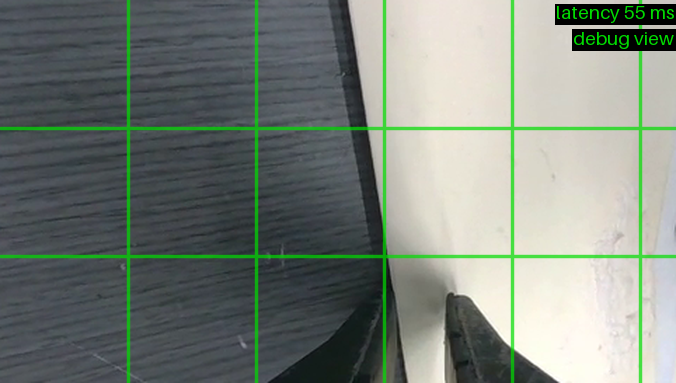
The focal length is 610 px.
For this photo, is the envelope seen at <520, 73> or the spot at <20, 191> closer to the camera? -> The spot at <20, 191>.
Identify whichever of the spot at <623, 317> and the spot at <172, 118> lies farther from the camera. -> The spot at <623, 317>.
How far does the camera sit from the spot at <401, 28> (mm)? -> 128 millimetres.
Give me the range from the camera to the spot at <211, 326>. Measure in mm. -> 138 millimetres.
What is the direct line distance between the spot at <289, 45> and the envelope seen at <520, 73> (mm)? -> 54 millimetres.
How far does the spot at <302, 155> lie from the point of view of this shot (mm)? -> 131 millimetres.
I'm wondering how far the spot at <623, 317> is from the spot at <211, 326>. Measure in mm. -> 121 millimetres.
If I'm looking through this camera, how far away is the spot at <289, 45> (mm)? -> 123 millimetres.
